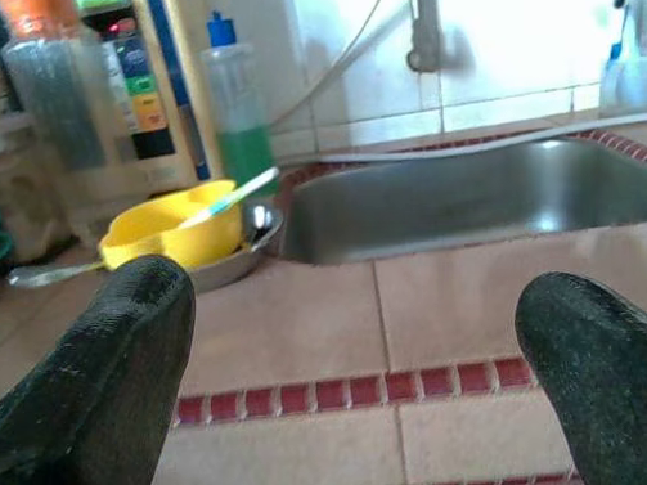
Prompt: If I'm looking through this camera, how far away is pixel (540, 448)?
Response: Around 27.9 centimeters.

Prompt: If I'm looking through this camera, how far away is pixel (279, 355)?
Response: Around 31.5 centimeters.

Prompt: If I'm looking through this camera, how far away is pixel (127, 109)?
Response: Around 59.5 centimeters.

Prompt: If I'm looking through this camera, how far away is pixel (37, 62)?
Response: Around 48.5 centimeters.

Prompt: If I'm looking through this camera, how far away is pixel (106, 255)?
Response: Around 38.4 centimeters.

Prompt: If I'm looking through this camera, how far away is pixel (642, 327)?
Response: Around 7.3 centimeters.

